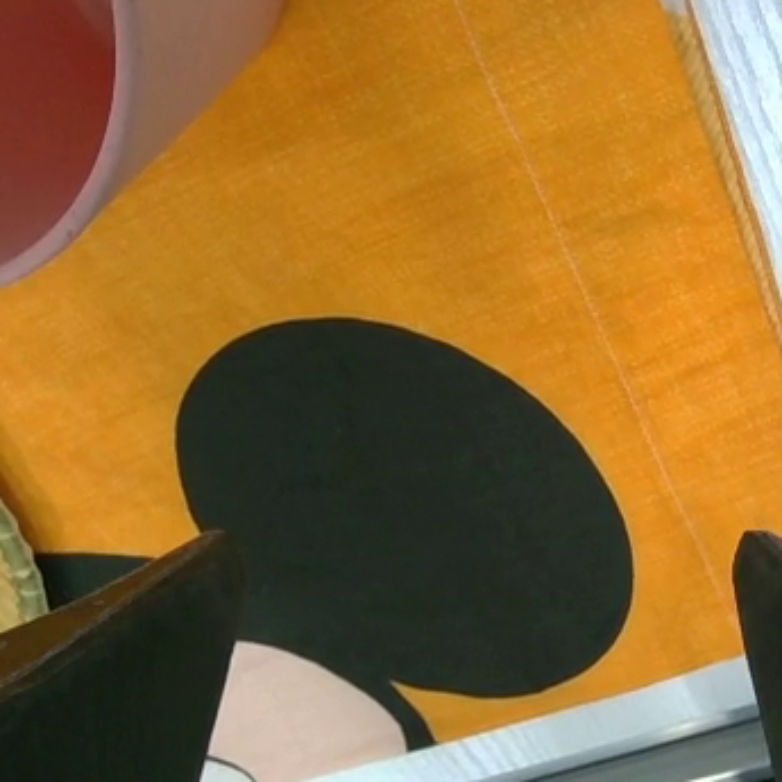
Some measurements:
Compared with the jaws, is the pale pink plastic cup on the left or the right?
left
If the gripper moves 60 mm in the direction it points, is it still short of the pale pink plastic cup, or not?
yes
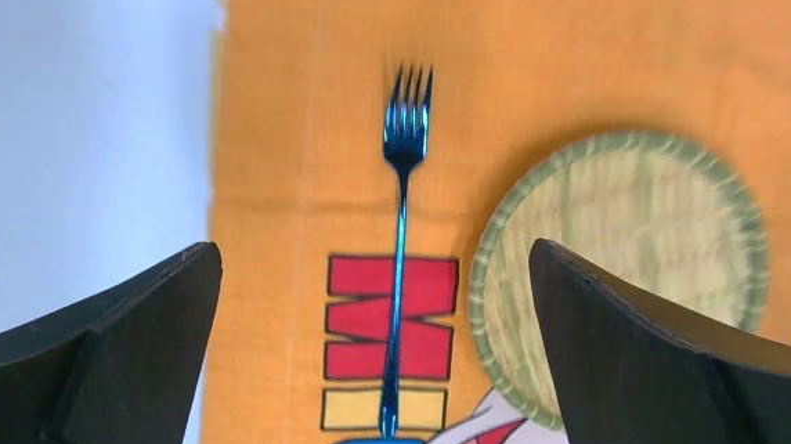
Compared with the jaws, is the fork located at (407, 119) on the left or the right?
right
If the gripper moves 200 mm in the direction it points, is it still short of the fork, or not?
no
